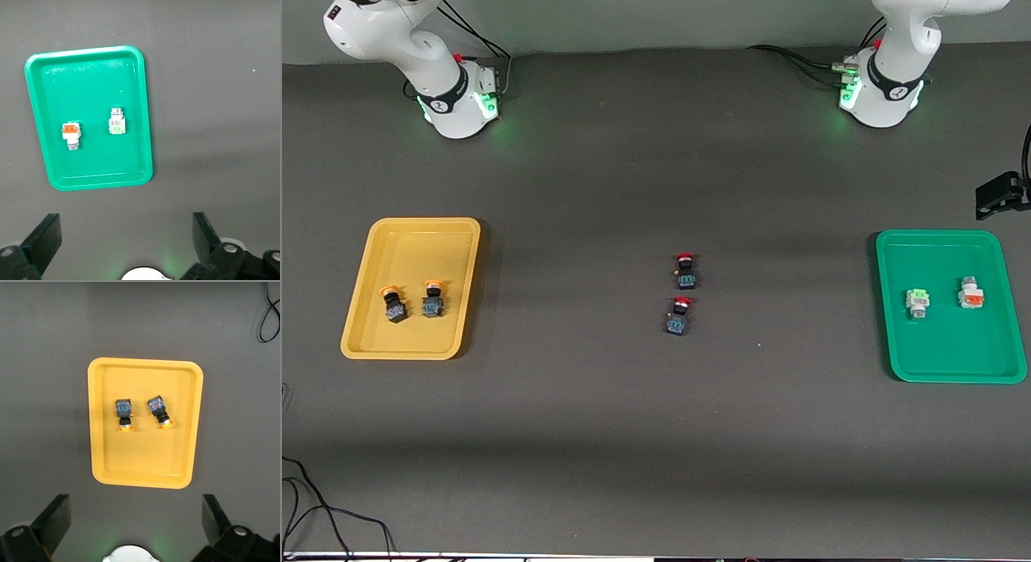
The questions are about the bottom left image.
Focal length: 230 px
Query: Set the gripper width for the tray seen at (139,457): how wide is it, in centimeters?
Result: 26.9
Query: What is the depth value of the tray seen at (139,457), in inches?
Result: 24.4
